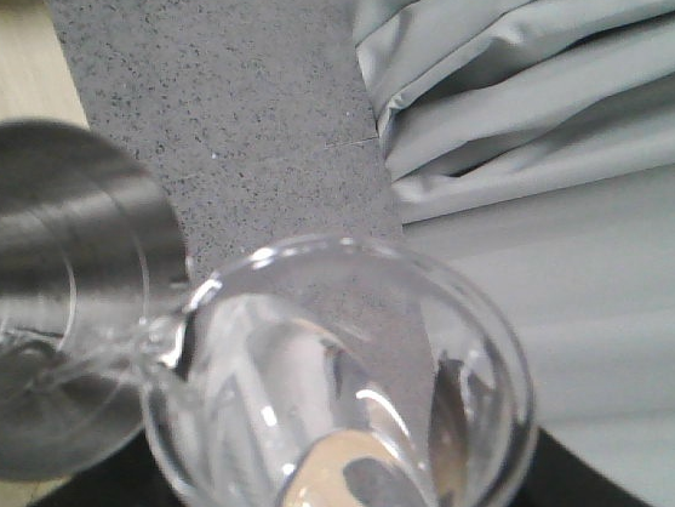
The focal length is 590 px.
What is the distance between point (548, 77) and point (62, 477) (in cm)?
45.4

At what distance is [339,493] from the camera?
9.0 cm

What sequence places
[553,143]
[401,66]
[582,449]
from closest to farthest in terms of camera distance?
1. [553,143]
2. [401,66]
3. [582,449]

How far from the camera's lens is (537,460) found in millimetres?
81

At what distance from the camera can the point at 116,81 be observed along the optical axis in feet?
0.98

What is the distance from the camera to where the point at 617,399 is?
20.28 inches

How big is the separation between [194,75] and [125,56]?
1.94 inches

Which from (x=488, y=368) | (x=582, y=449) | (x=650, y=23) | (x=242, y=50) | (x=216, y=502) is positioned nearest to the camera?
(x=216, y=502)

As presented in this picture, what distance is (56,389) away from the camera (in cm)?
8.9

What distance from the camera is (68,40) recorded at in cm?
28.0

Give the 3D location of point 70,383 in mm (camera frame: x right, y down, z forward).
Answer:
(-40, 19, 89)

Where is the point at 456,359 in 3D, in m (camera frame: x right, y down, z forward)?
(0.020, 0.018, 0.100)

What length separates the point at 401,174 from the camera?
21.60 inches

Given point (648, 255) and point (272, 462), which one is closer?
point (272, 462)

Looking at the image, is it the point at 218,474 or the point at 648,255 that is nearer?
the point at 218,474

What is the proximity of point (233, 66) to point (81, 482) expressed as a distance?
0.34 m

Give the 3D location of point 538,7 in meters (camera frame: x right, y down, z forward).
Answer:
(0.149, -0.182, 0.439)

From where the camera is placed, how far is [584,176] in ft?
1.53

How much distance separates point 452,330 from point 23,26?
0.23m

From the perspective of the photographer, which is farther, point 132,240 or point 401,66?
point 401,66

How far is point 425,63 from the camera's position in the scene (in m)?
0.50

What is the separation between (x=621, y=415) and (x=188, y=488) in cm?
53.5

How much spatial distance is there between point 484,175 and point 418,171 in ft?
0.21
